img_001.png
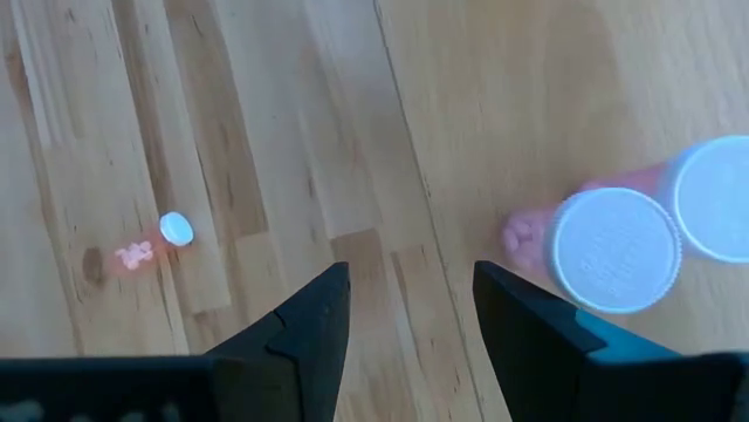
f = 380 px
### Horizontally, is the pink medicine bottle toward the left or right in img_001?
left

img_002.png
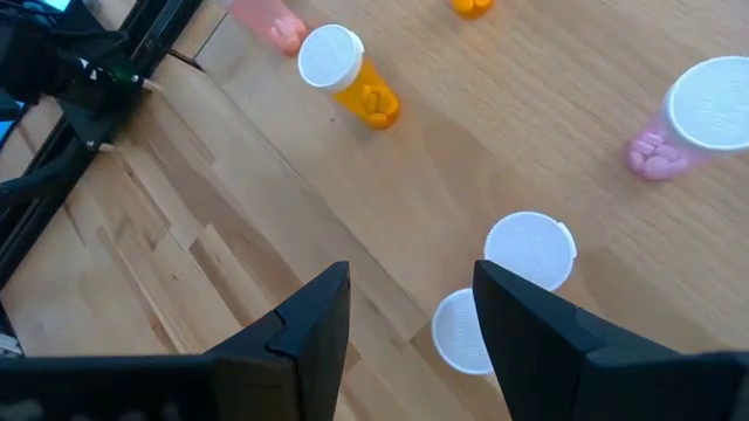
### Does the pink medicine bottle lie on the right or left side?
right

